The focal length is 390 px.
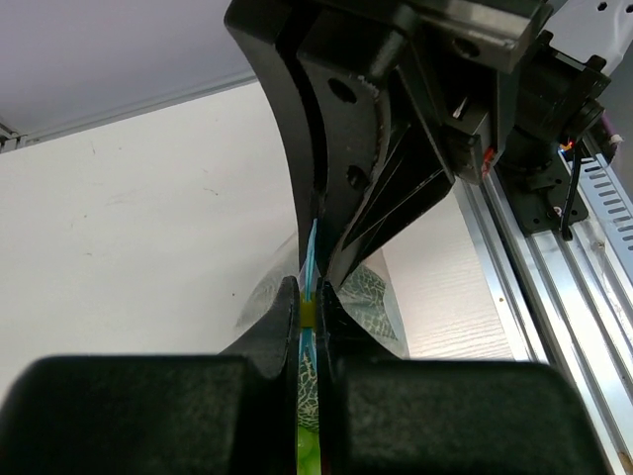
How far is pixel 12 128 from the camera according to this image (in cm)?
67.6

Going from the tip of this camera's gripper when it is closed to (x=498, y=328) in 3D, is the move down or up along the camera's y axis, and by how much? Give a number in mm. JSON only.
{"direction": "down", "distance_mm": 70}

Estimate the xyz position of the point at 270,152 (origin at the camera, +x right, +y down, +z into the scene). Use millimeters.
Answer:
(-65, -120, 526)

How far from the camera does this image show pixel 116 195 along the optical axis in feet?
1.790

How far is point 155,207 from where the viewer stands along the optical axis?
52.5 centimetres

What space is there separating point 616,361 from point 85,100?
2.720 feet

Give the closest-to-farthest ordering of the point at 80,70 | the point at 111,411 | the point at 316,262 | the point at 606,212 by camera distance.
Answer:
the point at 111,411 → the point at 316,262 → the point at 606,212 → the point at 80,70

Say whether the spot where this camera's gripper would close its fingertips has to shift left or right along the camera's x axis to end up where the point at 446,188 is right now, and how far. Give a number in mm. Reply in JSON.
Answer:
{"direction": "right", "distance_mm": 56}

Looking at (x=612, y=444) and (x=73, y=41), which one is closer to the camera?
(x=612, y=444)

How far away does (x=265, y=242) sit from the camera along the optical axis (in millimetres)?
475

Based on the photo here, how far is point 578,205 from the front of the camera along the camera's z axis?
0.418 meters

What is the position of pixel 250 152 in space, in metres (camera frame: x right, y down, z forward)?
(-0.093, -0.122, 0.532)

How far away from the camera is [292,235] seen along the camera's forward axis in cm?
46.9

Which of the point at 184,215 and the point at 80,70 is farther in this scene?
the point at 80,70

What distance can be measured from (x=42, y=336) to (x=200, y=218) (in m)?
0.245

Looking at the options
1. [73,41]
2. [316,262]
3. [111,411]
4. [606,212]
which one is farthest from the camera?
[73,41]

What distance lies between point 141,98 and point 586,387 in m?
0.742

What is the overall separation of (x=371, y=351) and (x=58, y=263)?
566 millimetres

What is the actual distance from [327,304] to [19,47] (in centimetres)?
69.3

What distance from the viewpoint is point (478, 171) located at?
143 mm

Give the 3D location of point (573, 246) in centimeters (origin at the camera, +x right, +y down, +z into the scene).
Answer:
(27.3, 0.6, 40.9)

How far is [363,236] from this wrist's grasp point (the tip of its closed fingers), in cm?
3.2

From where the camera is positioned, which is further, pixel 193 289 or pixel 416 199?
pixel 193 289

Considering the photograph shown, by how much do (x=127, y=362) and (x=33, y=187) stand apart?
69.2 cm

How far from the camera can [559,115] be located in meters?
0.329

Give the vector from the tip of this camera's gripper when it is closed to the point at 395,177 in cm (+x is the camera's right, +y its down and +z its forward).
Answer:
(3.2, -4.4, 0.0)

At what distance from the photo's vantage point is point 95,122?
637 mm
